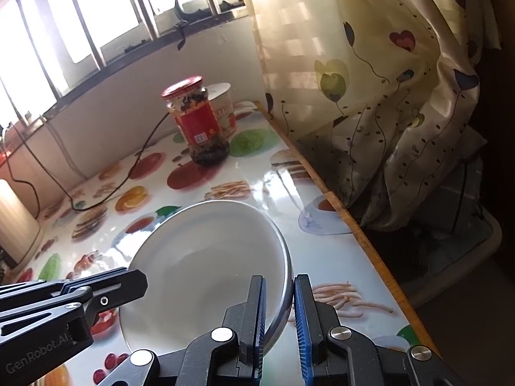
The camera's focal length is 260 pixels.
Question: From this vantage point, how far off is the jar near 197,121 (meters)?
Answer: Depth: 0.349m.

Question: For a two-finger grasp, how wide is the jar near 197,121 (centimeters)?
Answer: Best guess: 5.6cm.

